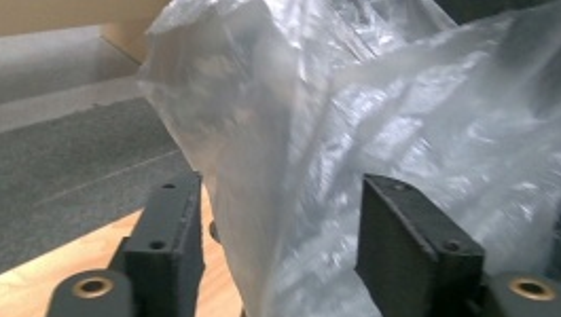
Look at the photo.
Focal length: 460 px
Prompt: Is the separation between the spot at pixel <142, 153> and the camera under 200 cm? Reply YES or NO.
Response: YES

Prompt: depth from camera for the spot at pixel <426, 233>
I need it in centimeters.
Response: approx. 8.0 cm

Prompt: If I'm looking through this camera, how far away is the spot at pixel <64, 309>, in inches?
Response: approx. 2.4 in

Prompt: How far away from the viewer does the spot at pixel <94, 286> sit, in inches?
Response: approx. 2.7 in

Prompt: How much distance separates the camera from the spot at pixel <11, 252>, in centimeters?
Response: approx. 115.5 cm

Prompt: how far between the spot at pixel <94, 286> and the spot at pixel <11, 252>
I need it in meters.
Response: approx. 1.309 m

